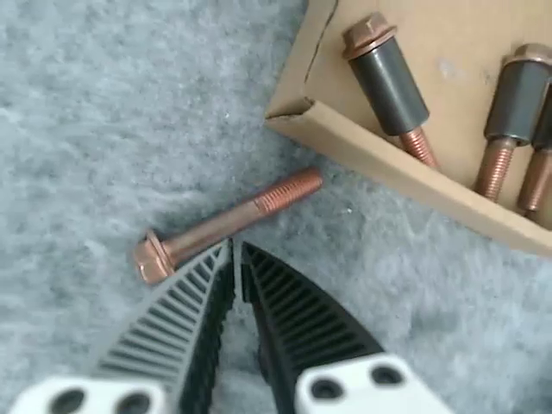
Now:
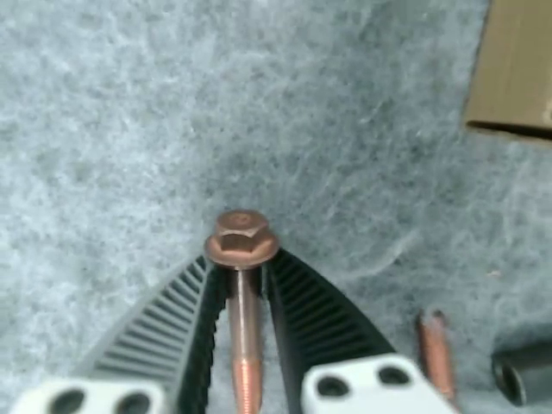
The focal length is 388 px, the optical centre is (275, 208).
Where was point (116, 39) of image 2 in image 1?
out of view
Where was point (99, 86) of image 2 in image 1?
out of view
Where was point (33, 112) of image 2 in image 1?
out of view
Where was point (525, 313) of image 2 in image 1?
hidden
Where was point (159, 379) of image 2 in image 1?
on the gripper
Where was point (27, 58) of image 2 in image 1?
out of view
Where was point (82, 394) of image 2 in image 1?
on the gripper
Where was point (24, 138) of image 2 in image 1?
out of view
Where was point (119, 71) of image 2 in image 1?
out of view
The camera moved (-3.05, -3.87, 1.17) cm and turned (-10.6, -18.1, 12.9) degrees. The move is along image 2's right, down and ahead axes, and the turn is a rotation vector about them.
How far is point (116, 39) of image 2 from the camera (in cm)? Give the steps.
Same point in image 1: out of view, so can't triangulate
Depth by eye: about 12.3 cm
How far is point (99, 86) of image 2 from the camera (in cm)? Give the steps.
Same point in image 1: out of view, so can't triangulate
Depth by eye: about 12.5 cm
